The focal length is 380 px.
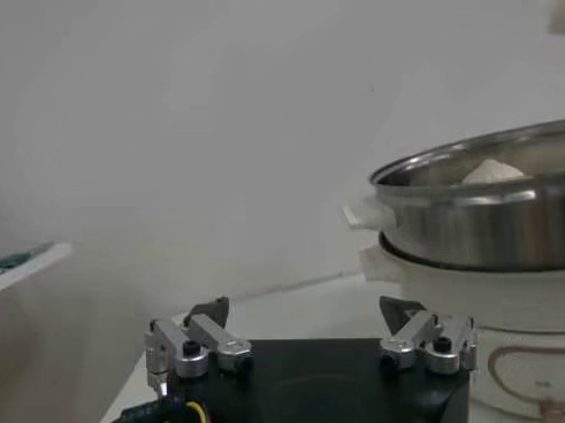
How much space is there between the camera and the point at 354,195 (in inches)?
27.87

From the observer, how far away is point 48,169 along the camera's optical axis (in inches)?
28.29

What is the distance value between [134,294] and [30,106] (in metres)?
0.404

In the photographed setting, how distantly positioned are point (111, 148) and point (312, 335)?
19.50 inches

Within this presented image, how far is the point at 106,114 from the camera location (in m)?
0.695

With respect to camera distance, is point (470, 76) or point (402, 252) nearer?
point (402, 252)

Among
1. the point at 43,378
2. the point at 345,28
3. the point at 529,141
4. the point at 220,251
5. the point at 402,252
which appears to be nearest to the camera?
the point at 402,252

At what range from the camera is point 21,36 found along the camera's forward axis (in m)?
0.674

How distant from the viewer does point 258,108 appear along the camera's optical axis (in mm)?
683

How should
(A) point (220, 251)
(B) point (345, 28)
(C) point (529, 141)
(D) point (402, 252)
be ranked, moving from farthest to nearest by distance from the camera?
(A) point (220, 251) > (B) point (345, 28) > (C) point (529, 141) > (D) point (402, 252)

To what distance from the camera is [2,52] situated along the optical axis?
0.681m

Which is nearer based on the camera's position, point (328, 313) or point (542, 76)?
point (328, 313)

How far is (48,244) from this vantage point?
676mm

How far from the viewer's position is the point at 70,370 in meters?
0.799

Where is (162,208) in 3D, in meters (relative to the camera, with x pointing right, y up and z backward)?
(-0.229, 0.005, -0.725)

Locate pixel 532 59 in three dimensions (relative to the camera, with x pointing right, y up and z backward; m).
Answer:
(0.434, 0.264, -0.649)

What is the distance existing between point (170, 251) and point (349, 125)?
41.4 cm

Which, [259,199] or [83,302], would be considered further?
[83,302]

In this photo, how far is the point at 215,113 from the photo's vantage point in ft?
2.254

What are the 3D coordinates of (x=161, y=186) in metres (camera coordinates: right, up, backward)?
(-0.229, 0.047, -0.717)

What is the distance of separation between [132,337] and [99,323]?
0.074 meters

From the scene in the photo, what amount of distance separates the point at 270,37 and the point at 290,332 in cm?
49.6

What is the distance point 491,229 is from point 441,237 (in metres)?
0.042
